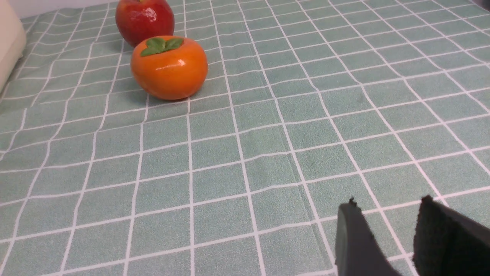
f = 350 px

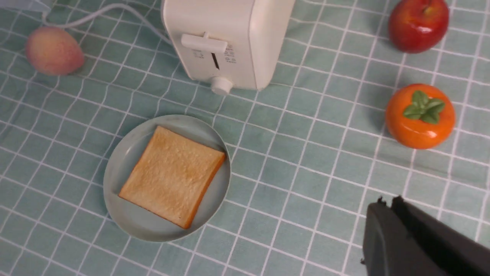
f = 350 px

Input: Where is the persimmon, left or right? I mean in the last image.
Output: Right.
